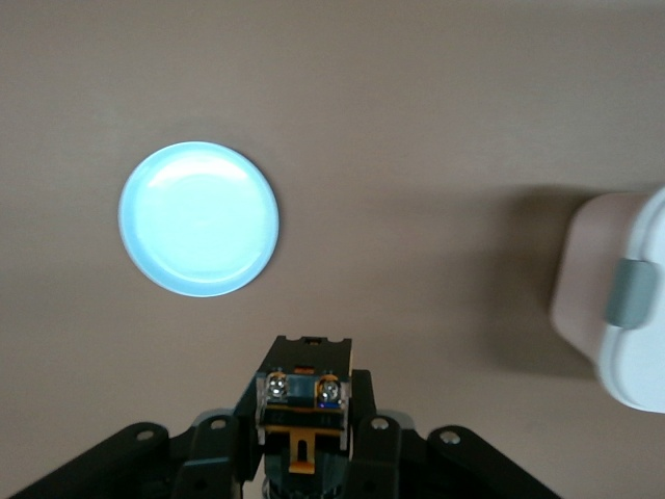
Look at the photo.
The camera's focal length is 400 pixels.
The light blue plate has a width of 19 centimeters.
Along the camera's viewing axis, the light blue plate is 49 centimeters out.
